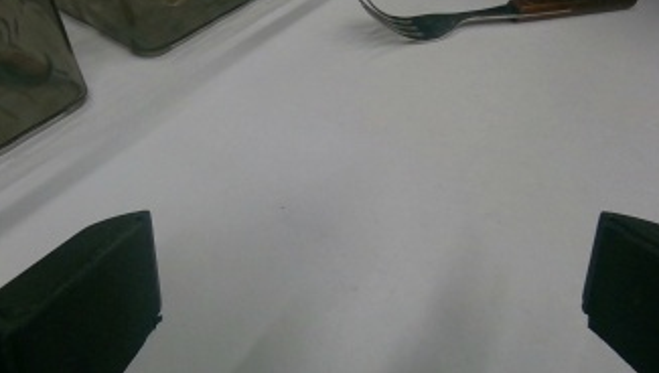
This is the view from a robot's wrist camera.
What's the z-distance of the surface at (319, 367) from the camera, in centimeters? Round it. 12 centimeters
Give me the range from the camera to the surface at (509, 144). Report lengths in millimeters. 195 millimeters
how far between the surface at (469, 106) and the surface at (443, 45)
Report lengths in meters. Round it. 0.05 meters
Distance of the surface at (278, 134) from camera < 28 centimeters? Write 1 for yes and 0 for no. 1
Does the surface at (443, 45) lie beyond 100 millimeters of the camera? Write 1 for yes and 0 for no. 1
